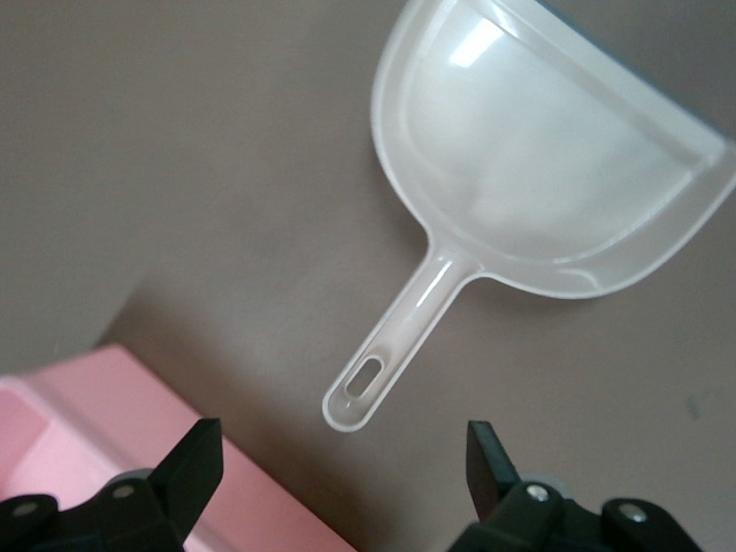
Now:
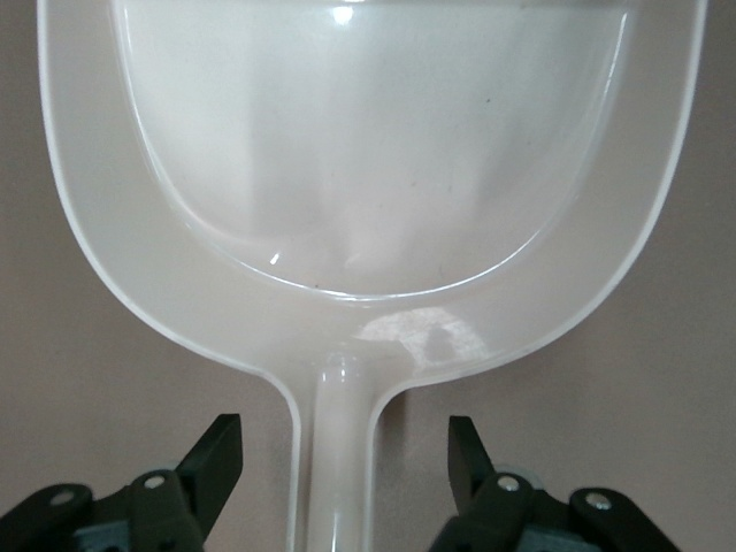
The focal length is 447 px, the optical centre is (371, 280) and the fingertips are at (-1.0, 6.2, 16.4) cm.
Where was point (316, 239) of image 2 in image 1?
[463, 185]
